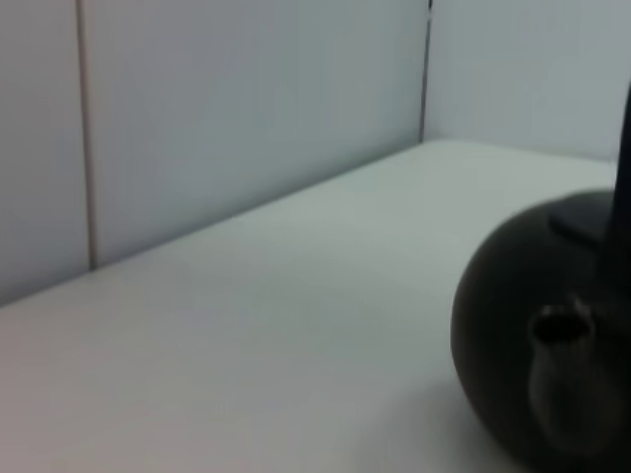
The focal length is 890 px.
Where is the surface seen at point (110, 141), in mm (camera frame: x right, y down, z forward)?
(-110, -51, 476)

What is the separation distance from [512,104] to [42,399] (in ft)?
1.699

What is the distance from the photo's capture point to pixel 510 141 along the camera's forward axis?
0.770 metres

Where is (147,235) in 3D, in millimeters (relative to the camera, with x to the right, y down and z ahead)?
(-98, -1, 520)

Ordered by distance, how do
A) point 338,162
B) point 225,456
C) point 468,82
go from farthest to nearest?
1. point 468,82
2. point 338,162
3. point 225,456

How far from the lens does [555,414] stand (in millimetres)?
245

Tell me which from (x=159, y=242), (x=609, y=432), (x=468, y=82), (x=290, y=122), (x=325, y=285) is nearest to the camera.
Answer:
(x=609, y=432)

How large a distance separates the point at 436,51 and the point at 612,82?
0.151 meters

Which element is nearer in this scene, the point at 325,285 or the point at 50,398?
the point at 50,398

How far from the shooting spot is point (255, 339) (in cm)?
41.0

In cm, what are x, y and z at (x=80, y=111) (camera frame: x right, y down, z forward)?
(-12.0, -6.4, 45.4)

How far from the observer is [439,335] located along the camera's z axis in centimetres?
41.7

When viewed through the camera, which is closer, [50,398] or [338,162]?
[50,398]

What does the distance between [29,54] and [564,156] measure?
47.6 cm

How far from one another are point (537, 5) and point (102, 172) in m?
0.412

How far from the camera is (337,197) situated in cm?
62.5

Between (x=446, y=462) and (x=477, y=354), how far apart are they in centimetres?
4.5

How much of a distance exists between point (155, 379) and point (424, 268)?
183mm

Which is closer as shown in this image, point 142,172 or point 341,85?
point 142,172

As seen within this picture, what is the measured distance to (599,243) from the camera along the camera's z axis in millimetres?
280

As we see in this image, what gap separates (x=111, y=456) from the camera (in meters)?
0.321

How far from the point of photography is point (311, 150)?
2.123 ft

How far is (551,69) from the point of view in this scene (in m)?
0.732
